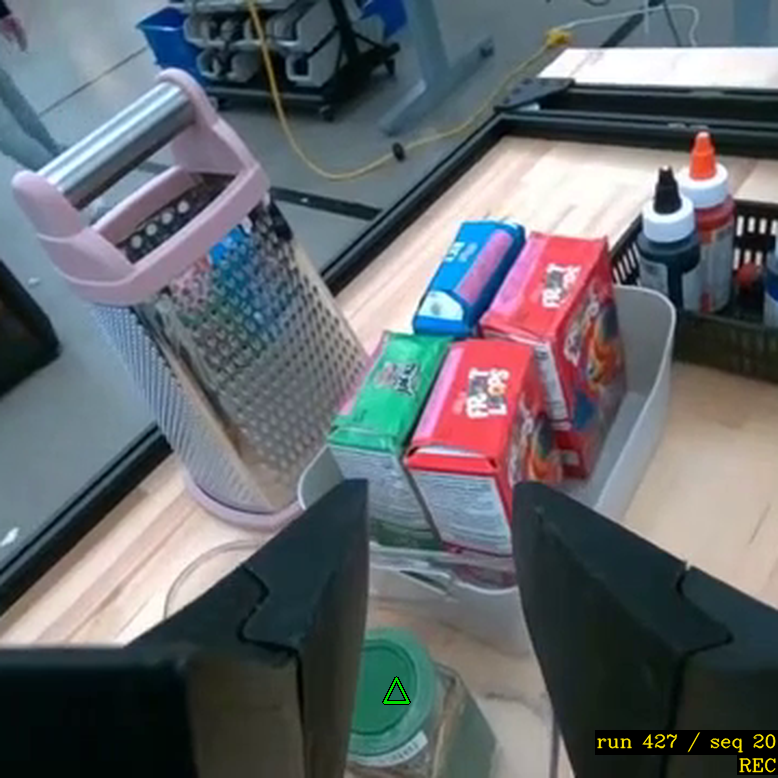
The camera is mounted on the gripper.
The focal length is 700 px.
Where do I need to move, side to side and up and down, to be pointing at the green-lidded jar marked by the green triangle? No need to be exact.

left by 0 cm, down by 12 cm

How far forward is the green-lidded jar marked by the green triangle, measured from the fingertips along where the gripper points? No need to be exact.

~10 cm

